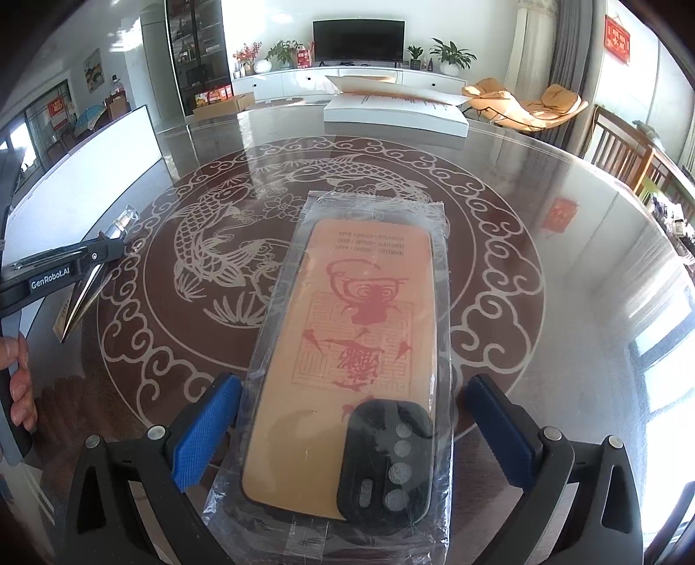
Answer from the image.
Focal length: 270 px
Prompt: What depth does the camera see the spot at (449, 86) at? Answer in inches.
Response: Depth: 72.6 inches.

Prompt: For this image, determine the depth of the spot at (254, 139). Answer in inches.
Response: Close to 11.8 inches.

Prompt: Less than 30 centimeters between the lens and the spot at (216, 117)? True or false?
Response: false

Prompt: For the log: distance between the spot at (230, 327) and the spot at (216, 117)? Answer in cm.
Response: Around 55.1 centimeters, point to point.

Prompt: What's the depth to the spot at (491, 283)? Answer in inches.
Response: Depth: 6.1 inches.

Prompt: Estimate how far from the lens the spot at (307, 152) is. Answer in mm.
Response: About 260 millimeters from the camera.

